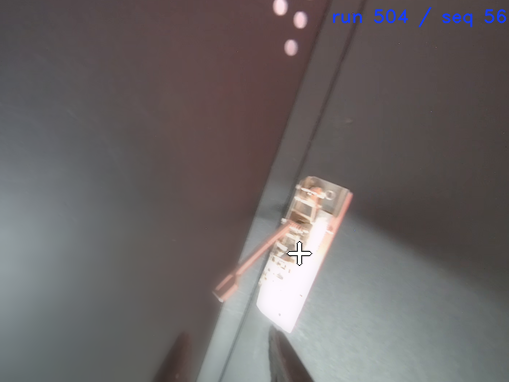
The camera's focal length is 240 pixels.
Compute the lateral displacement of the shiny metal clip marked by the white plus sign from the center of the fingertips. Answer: right by 5.0 centimetres
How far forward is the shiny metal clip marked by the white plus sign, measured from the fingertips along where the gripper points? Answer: 7.1 centimetres
